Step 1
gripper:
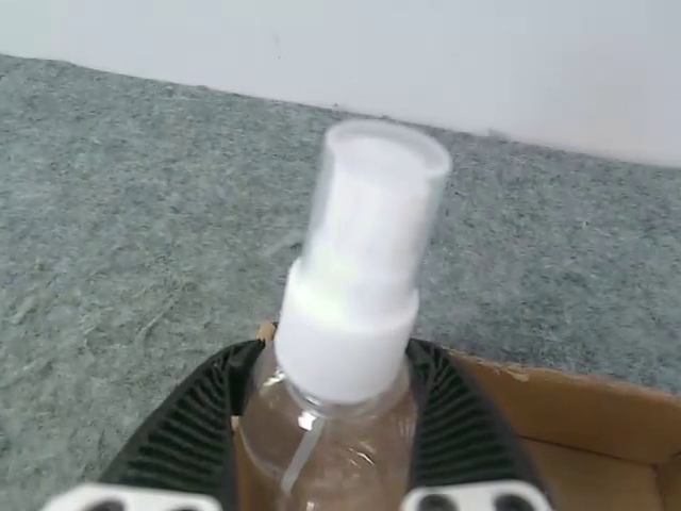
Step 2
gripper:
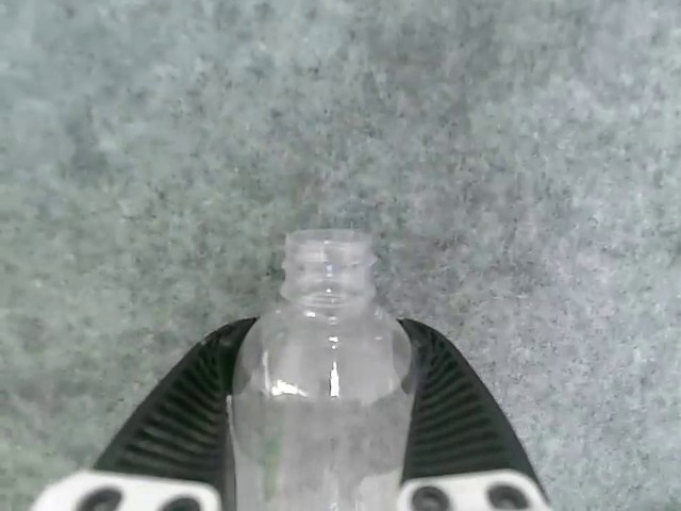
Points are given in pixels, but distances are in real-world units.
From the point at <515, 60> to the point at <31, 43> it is 11.6 centimetres.
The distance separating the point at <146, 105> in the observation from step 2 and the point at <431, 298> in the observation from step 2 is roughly 8.8 centimetres.
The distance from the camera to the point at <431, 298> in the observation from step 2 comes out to 13.7 centimetres.
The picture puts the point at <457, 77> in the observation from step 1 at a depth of 36.4 centimetres.
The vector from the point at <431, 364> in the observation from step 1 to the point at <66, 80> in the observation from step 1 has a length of 38.5 centimetres.
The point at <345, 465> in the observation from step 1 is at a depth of 10.9 centimetres.
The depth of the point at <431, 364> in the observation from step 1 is 11.1 centimetres.
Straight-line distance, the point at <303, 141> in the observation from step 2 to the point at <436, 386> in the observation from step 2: 6.6 centimetres.
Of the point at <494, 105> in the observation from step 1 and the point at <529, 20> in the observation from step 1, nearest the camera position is the point at <529, 20> in the observation from step 1.
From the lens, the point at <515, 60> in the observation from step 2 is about 12.9 centimetres away.
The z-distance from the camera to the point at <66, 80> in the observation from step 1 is 37.5 centimetres.
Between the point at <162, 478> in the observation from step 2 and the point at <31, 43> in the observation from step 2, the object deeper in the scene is the point at <31, 43> in the observation from step 2.
